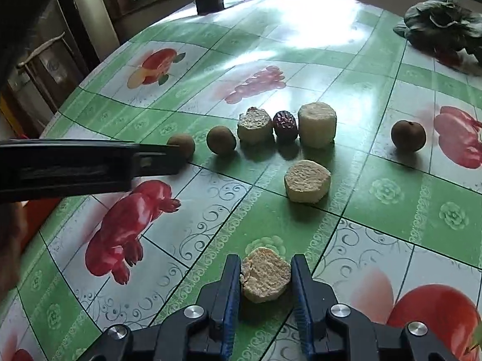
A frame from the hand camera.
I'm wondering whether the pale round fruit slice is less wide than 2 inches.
yes

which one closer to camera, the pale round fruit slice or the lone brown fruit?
pale round fruit slice

